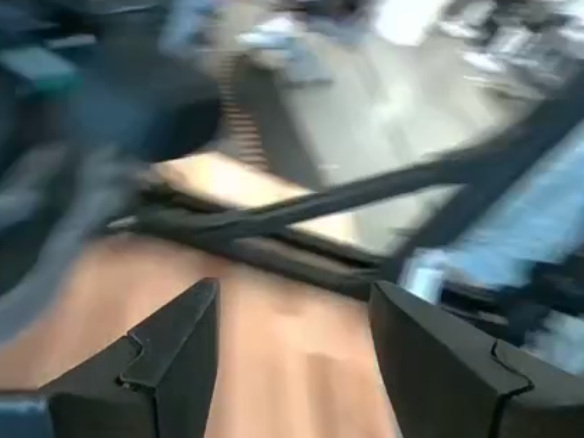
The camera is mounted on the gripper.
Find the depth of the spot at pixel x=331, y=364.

~49.5 cm.

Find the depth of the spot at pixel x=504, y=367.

~6.8 cm.

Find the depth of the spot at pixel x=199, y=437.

~8.6 cm.

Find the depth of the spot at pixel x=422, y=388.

~8.2 cm.

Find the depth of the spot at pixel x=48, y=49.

~17.8 cm.

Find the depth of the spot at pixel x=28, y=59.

~17.7 cm.

